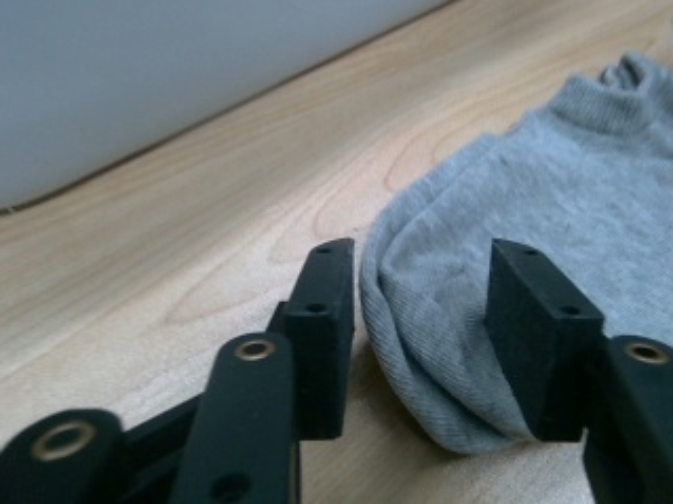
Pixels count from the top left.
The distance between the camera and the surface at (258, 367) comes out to 6 centimetres.
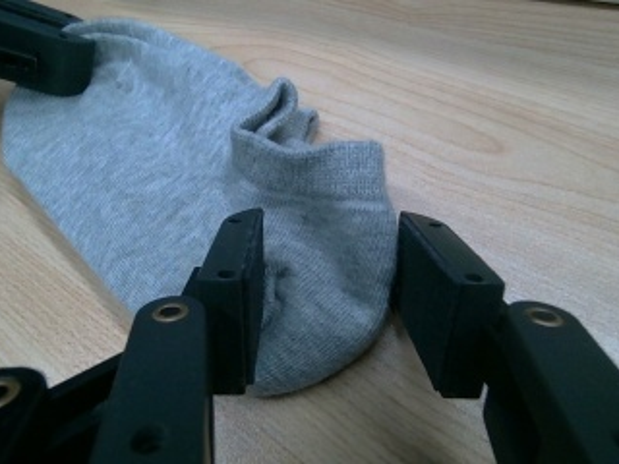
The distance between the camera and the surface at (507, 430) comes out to 6 centimetres.
